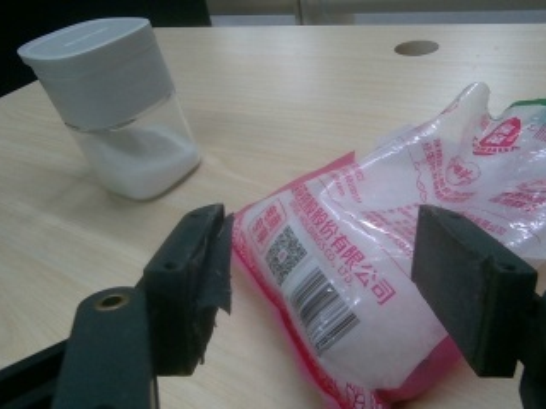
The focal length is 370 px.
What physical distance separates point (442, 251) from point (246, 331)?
0.434ft

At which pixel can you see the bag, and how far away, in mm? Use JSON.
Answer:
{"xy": [403, 247], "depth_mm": 138}

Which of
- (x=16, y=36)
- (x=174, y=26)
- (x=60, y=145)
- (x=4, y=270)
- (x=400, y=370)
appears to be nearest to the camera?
(x=400, y=370)

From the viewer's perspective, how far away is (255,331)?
189mm

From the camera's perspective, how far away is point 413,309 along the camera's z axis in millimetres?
132

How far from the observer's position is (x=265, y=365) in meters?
0.17

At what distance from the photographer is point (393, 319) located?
0.13 metres

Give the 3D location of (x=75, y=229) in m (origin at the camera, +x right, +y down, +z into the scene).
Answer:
(-0.149, 0.019, 0.285)

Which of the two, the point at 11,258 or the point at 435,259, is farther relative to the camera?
the point at 11,258

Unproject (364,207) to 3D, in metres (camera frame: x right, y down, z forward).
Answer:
(0.040, 0.001, 0.163)

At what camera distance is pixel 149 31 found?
0.812 feet

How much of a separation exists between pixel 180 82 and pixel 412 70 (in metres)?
0.28

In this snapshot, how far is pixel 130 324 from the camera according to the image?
2.40 inches

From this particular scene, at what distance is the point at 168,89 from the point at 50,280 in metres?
0.15

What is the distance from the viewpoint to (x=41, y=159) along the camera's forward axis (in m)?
0.39

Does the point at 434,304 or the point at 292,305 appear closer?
the point at 434,304

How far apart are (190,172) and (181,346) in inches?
9.93

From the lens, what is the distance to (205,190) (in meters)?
0.29
